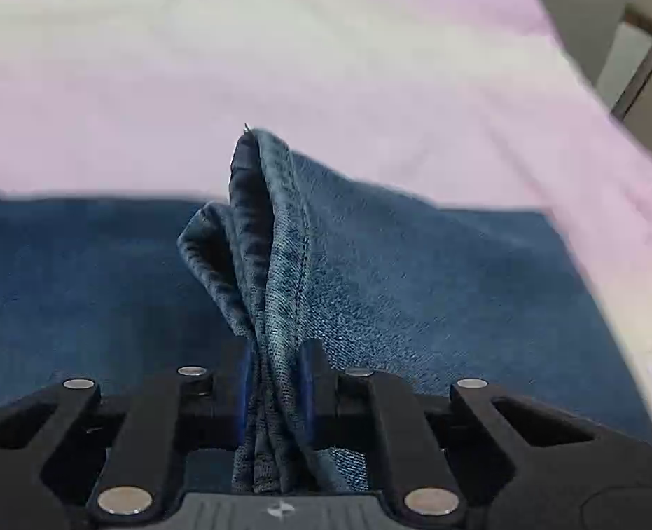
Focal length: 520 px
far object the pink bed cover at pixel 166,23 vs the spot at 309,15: spot at 309,15
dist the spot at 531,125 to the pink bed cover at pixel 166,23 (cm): 42.6
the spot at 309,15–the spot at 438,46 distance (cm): 18.4
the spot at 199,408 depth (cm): 9.5
